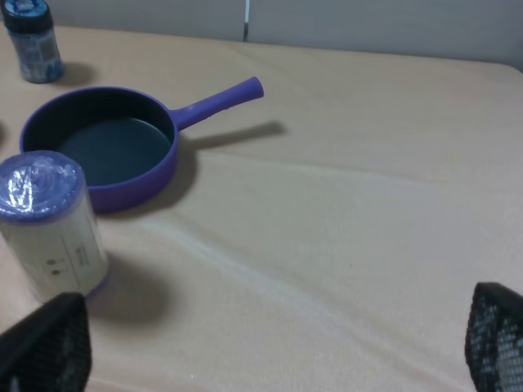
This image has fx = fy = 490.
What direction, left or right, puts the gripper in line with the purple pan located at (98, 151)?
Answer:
left
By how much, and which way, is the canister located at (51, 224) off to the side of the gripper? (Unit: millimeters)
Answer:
left 136 mm
